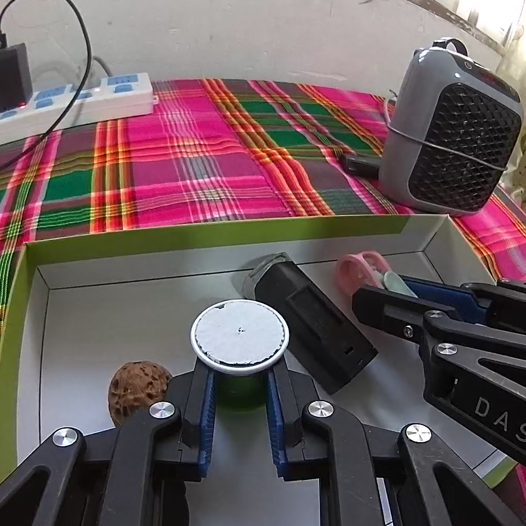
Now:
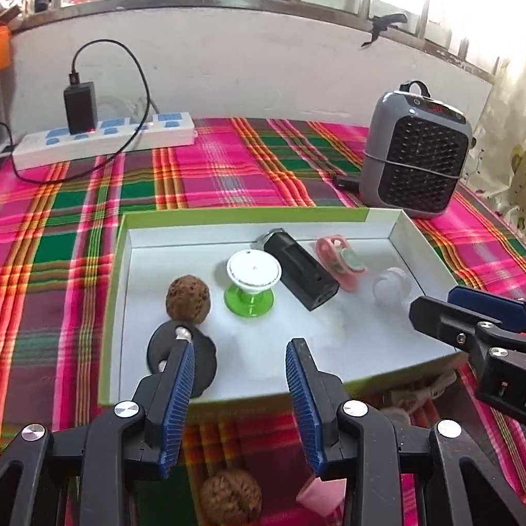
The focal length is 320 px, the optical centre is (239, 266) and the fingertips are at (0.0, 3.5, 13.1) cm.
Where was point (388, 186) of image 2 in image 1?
[422, 177]
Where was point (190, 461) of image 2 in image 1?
out of view
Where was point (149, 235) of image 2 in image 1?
[73, 272]
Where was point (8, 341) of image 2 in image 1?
out of view
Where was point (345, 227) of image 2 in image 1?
[373, 241]
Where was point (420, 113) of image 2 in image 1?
[471, 80]
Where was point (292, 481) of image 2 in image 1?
out of view
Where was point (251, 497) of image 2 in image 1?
out of view
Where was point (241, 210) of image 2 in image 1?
[217, 224]
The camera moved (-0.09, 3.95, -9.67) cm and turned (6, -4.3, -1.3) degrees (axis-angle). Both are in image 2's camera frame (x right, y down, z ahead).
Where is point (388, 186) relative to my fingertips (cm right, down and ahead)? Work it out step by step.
Match in image 1: (422, 177)
Lens distortion: too large to triangulate
Estimated depth ≈ 29.0 cm
Right of the camera ≈ 15.0 cm
Down from the camera ≈ -8.1 cm
Offset = (right, down, depth) - fingertips = (15.0, -8.1, 29.0) - (0.0, 3.5, 13.1) = (15.0, -11.6, 15.9) cm
Between the fingers? no
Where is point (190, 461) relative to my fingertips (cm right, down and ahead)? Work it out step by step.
Match in image 1: out of view, so can't triangulate
Estimated depth ≈ 14.1 cm
Right of the camera ≈ -2.5 cm
Down from the camera ≈ 10.0 cm
Offset = (right, down, depth) - fingertips = (-2.5, 10.0, 14.1) - (0.0, 3.5, 13.1) = (-2.5, 6.5, 1.0) cm
Between the fingers? no
